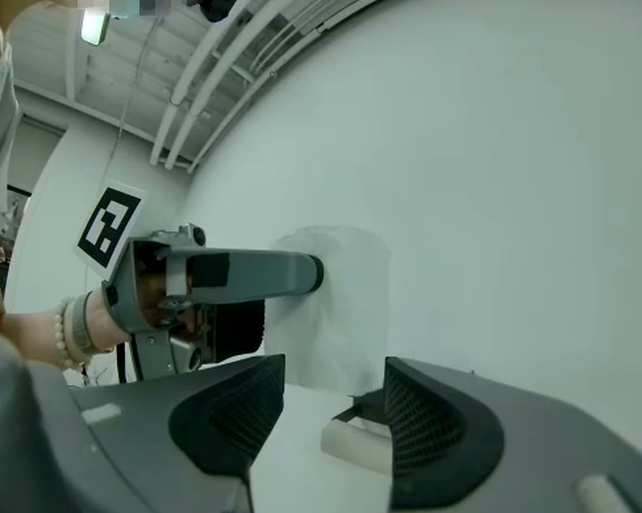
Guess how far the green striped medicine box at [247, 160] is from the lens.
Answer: I can't find the green striped medicine box in this picture.
Does this frame include the short pale bar? (yes/no)
Answer: Yes
does point [450, 272] exceed 50 centimetres in distance from the camera
(yes/no)
Answer: No
